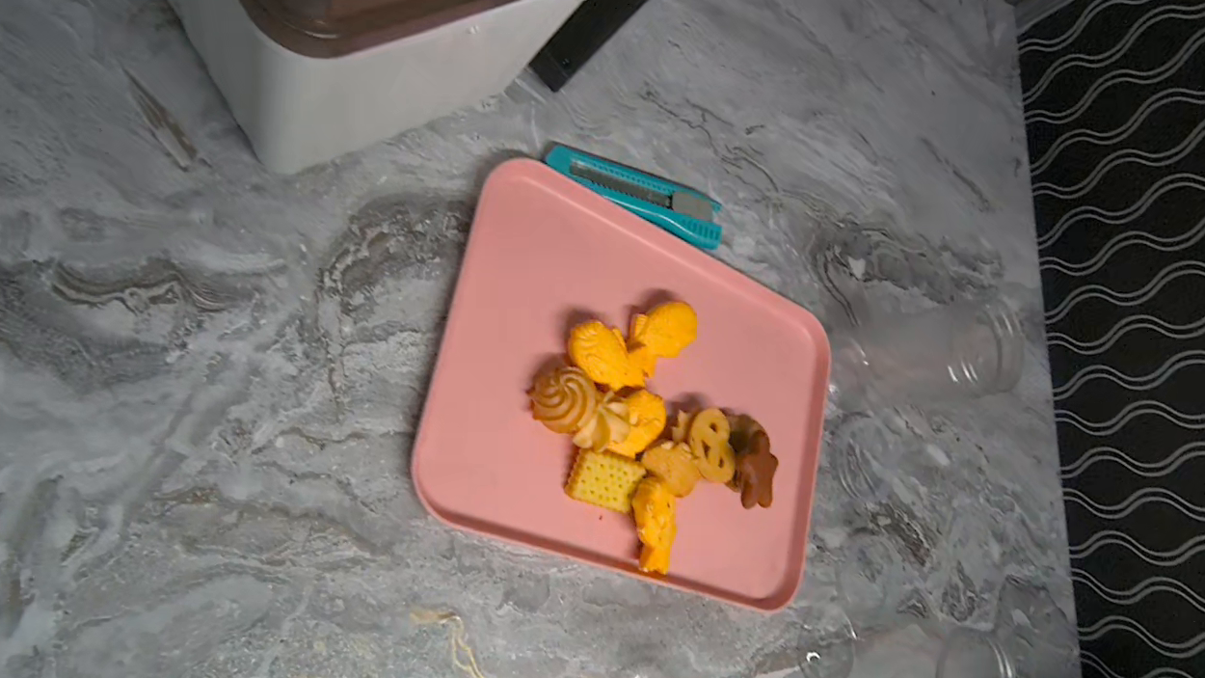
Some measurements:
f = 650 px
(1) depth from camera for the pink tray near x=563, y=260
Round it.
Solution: About 17 in.
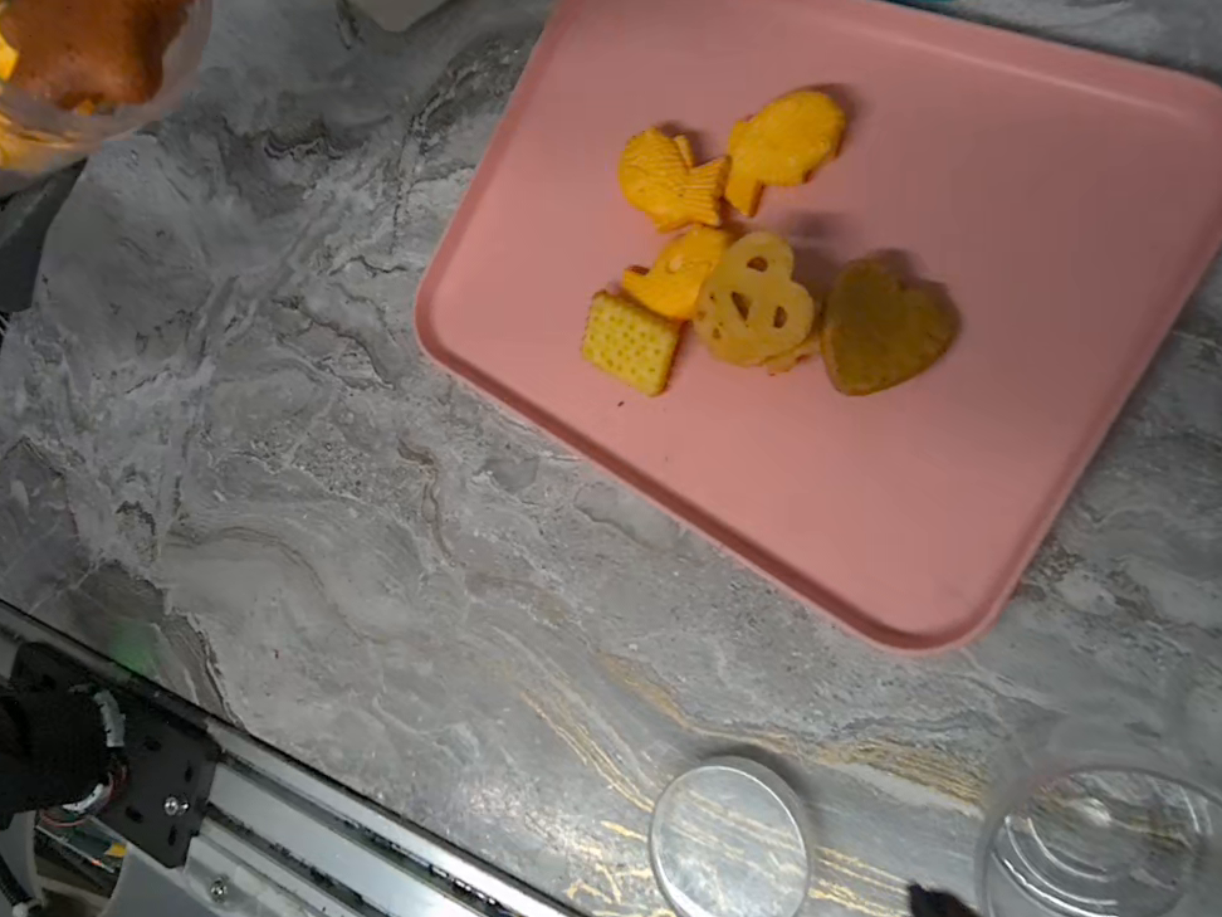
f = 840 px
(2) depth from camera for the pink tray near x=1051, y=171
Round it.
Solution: About 13 in.
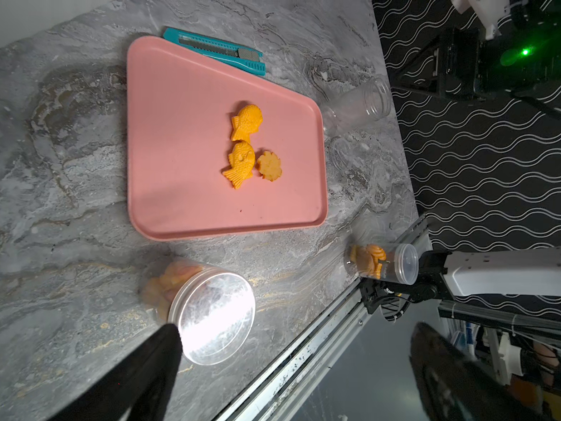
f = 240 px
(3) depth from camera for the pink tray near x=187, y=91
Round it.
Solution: About 12 in.
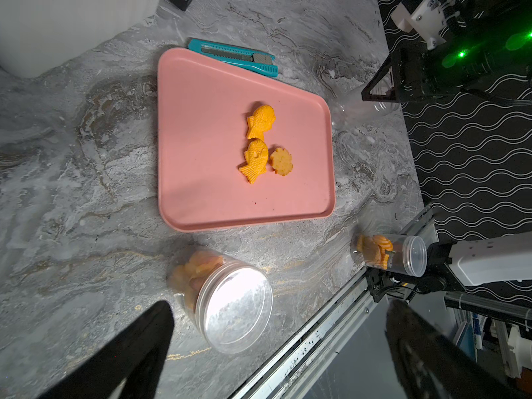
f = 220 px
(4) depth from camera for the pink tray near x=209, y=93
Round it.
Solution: About 12 in.
